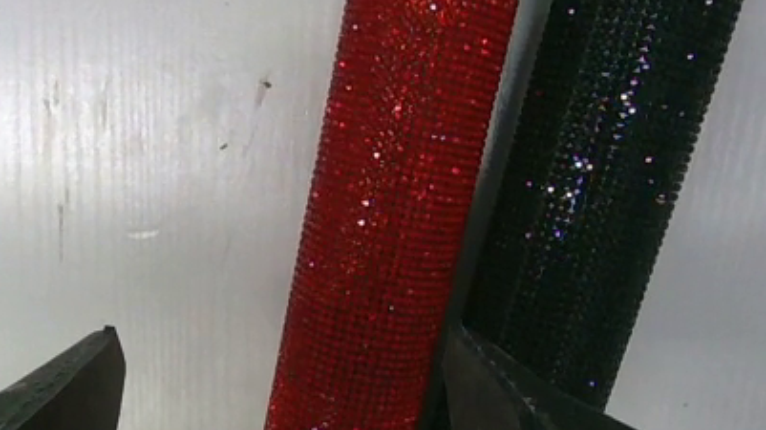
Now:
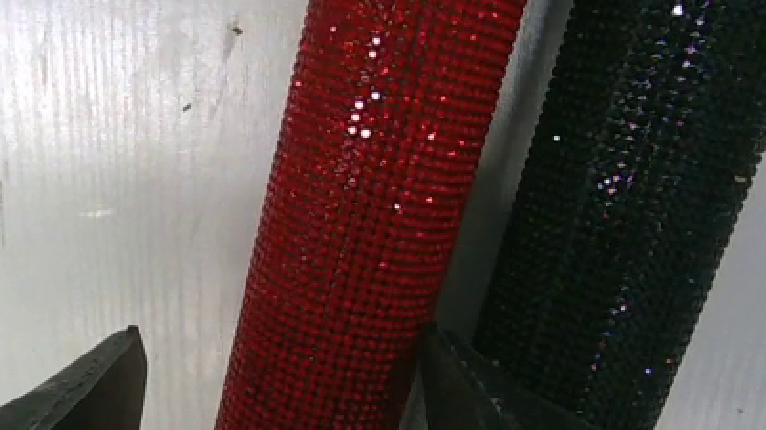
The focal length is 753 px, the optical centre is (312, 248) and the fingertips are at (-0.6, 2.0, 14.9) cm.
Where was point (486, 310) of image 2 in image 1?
[470, 315]
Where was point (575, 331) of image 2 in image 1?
[542, 334]
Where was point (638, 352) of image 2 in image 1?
[591, 346]
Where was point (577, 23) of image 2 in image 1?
[536, 82]
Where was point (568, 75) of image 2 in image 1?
[528, 121]
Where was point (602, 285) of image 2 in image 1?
[561, 293]
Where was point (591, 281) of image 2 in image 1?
[550, 286]
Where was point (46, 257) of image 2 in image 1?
[98, 271]
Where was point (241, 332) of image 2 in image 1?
[286, 339]
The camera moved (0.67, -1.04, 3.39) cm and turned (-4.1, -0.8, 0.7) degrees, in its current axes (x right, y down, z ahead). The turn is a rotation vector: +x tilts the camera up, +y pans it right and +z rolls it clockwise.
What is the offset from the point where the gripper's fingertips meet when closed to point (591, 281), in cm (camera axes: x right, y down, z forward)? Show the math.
Match in image 1: (550, 286)
Lens distortion: small
With the camera's turn undone = (550, 286) rotated by (4.1, 0.8, -0.7) degrees = (562, 229)
Shift in y = 229 - 281 = -52 px
Pixels from centre = 229 - 248 = -19 px
Depth = (focal length * move down - pixels from centre * move ahead) / shift = (753 * (-1.04) - (-19) * 3.39) / (-52) = (-783.12 - (-64.41)) / (-52) = -718.71 / (-52) = 13.8 cm
Right of the camera = (x - centre x) * depth / focal length = (591 - 312) * 13.8 / 753 = 5.1 cm
Down from the camera = (y - centre y) * depth / focal length = (281 - 248) * 13.8 / 753 = 0.6 cm
From the fingertips = (right, down, depth) - fingertips = (5.1, 0.6, 13.8) - (-0.6, 2.0, 14.9) = (5.7, -1.4, -1.1) cm
Would closing now pinch that exact spot? no
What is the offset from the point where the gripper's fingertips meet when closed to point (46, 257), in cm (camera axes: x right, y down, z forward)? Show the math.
Match in image 1: (98, 271)
Lens distortion: small
With the camera's turn undone = (98, 271) rotated by (4.1, 0.8, -0.7) degrees = (109, 220)
Shift in x = 109 - 46 = 63 px
Pixels from centre = 109 - 312 = -203 px
Depth = (focal length * move right - pixels from centre * move ahead) / shift = (753 * 0.67 - (-203) * 3.39) / 63 = (504.51 - (-688.17)) / 63 = 1192.68 / 63 = 18.9 cm
Right of the camera = (x - centre x) * depth / focal length = (46 - 312) * 18.9 / 753 = -6.7 cm
Down from the camera = (y - centre y) * depth / focal length = (257 - 248) * 18.9 / 753 = 0.2 cm
From the fingertips = (right, down, depth) - fingertips = (-6.7, 0.2, 18.9) - (-0.6, 2.0, 14.9) = (-6.1, -1.8, 4.0) cm
Would closing now pinch that exact spot? no
